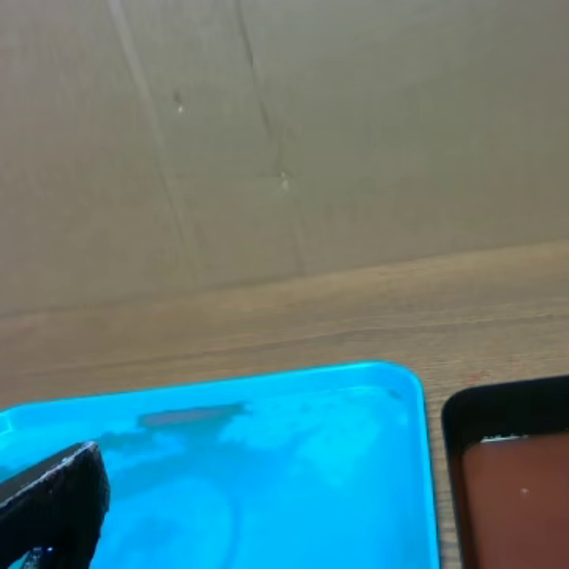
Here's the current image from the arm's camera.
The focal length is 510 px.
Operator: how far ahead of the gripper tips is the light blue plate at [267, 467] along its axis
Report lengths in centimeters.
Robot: Still 20.1 cm.
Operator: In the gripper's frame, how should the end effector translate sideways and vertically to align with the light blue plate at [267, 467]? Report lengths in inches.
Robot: Go 2.3 in left and 7.7 in down.
